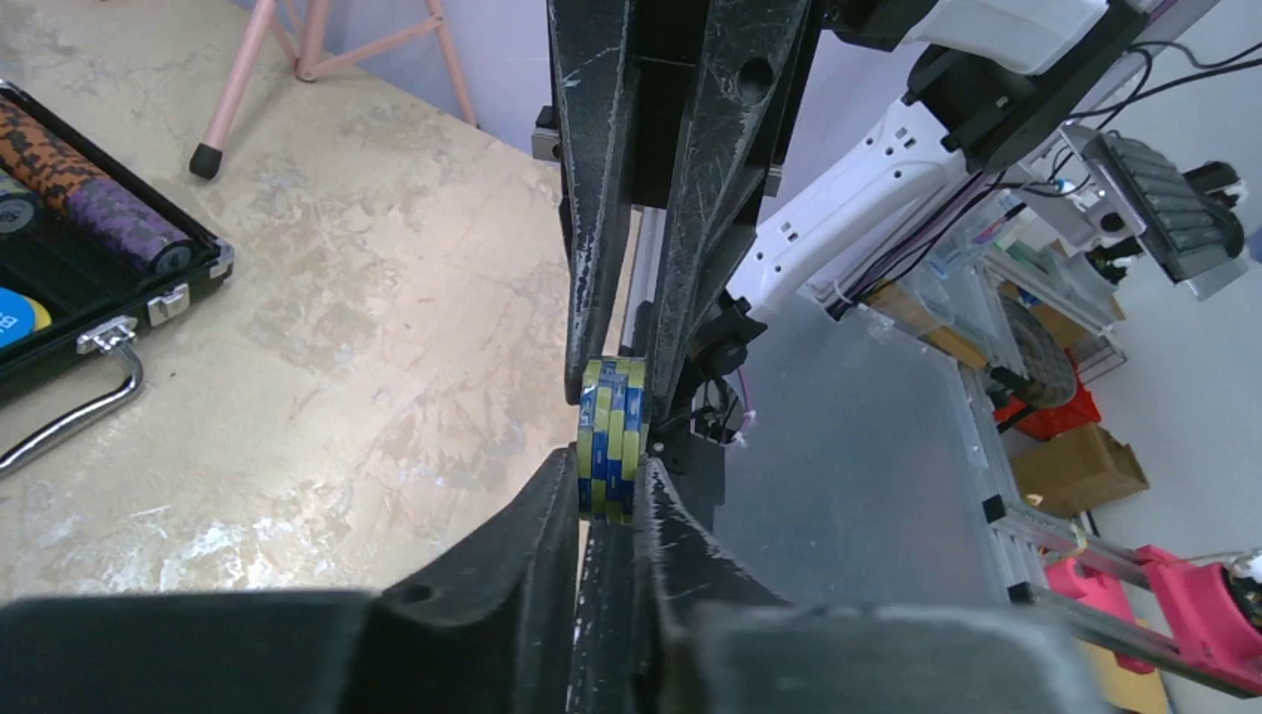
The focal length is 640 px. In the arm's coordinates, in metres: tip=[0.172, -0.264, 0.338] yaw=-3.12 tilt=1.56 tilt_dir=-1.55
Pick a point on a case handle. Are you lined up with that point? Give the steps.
Case handle: at (107, 341)
Spot straight below the gripper: (606, 467)
Offset right in the image ≈ -0.214 m
Offset up in the image ≈ 0.188 m
Image right, in the arm's axes = (cos(yaw), sin(yaw)) = (cos(-3.12), sin(-3.12)) = (-1.000, -0.022)
Image up, in the arm's axes = (-sin(yaw), cos(yaw)) = (0.022, -1.000)
Move = offset right × image right + offset up × image up = -0.214 × (-1.000, -0.022) + 0.188 × (0.022, -1.000) = (0.218, -0.183) m
Target = tip + move = (0.172, -0.264) + (0.218, -0.183) = (0.390, -0.447) m
Distance to move = √(0.218² + (-0.183)²) = 0.285 m
Lined up (within 0.02 m)? 0.285 ≥ 0.02, so no
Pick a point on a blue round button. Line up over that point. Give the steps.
Blue round button: at (15, 308)
Spot straight below the gripper: (606, 467)
Offset right in the image ≈ -0.267 m
Offset up in the image ≈ 0.198 m
Image right, in the arm's axes = (cos(yaw), sin(yaw)) = (cos(-3.12), sin(-3.12)) = (-1.000, -0.022)
Image up, in the arm's axes = (-sin(yaw), cos(yaw)) = (0.022, -1.000)
Move = offset right × image right + offset up × image up = -0.267 × (-1.000, -0.022) + 0.198 × (0.022, -1.000) = (0.271, -0.192) m
Target = tip + move = (0.172, -0.264) + (0.271, -0.192) = (0.443, -0.456) m
Distance to move = √(0.271² + (-0.192)²) = 0.332 m
Lined up before moving (within 0.02 m)? 0.332 ≥ 0.02, so no
